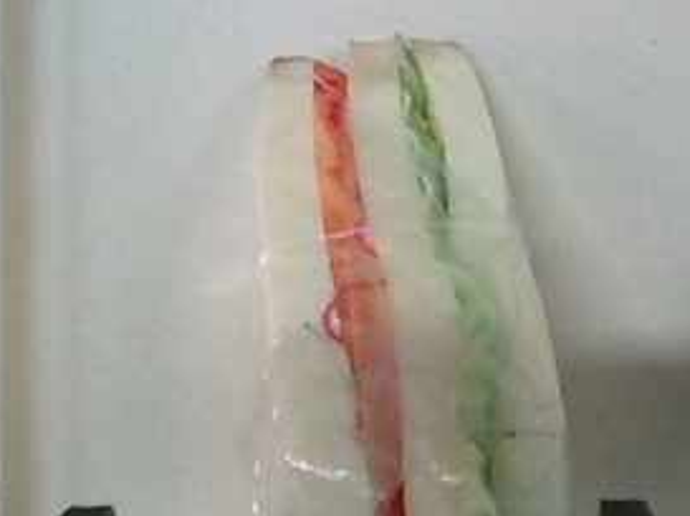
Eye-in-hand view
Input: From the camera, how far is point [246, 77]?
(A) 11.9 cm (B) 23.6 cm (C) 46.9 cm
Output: (B) 23.6 cm
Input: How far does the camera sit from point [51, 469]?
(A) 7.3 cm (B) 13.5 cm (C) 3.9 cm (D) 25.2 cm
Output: (D) 25.2 cm
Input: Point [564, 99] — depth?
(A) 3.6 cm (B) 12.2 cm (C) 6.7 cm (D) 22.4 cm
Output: (D) 22.4 cm
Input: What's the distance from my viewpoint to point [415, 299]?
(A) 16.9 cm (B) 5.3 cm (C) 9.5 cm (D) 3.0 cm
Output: (A) 16.9 cm
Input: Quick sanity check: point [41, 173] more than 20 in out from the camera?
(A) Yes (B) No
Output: (B) No
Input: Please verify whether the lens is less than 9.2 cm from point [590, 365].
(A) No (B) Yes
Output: (A) No
